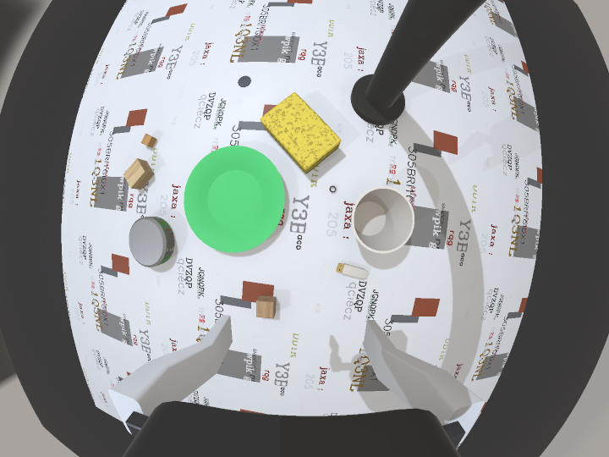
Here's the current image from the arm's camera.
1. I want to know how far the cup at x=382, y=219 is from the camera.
Around 36.9 centimeters
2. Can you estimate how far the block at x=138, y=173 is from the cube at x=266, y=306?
Around 30.9 centimeters
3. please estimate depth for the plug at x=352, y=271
Around 36.9 centimeters
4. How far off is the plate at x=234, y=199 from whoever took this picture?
Around 37.2 centimeters
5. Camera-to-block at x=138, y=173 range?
Around 34.7 centimeters
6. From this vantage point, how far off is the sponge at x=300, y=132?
Around 32.9 centimeters
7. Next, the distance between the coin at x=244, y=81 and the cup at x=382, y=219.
Around 32.6 centimeters
